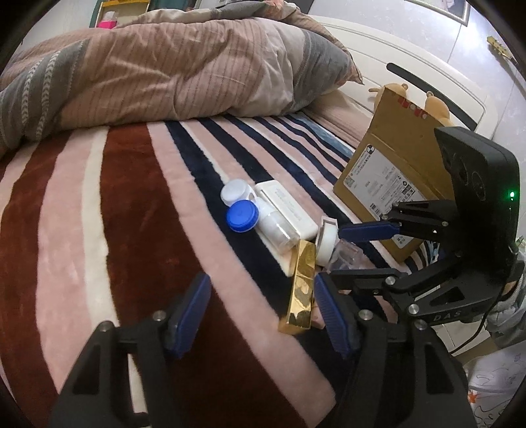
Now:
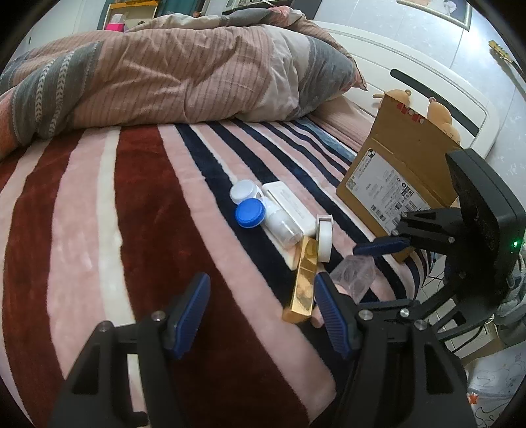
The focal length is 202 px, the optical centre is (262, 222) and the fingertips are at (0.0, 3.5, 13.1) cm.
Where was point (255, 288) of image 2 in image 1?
[248, 298]
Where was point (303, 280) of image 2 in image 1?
[301, 288]
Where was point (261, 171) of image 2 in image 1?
[254, 169]
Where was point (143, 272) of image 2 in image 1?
[128, 284]
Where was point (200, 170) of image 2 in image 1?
[189, 169]
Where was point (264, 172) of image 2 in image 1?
[257, 170]
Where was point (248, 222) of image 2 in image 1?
[240, 225]
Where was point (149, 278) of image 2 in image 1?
[134, 291]
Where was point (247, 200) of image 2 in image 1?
[239, 202]
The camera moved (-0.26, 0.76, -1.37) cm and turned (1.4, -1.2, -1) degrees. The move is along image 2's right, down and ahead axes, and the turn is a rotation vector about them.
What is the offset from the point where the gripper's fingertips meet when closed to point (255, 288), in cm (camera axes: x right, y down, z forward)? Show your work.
Match in image 1: (248, 298)
Lens distortion: too large to triangulate
Depth ≈ 15.7 cm
Right of the camera ≈ -0.6 cm
Down from the camera ≈ 5.3 cm
Offset = (right, down, depth) − fingertips = (-0.6, 5.3, 15.7) − (0.0, 3.5, 13.1) = (-0.6, 1.8, 2.6) cm
Between the fingers? no
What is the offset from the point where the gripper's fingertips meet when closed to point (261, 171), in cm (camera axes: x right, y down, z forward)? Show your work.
Match in image 1: (254, 169)
Lens distortion: small
Corrected for the turn = (254, 169) rotated by (-1.4, 1.2, 1) degrees = (259, 174)
Shift in y = 174 − 171 = 3 px, too small to triangulate
Depth ≈ 28.1 cm
Right of the camera ≈ -0.1 cm
Down from the camera ≈ -7.3 cm
Offset = (right, down, depth) − fingertips = (-0.1, -7.3, 28.1) − (0.0, 3.5, 13.1) = (-0.1, -10.8, 15.0) cm
Between the fingers? no
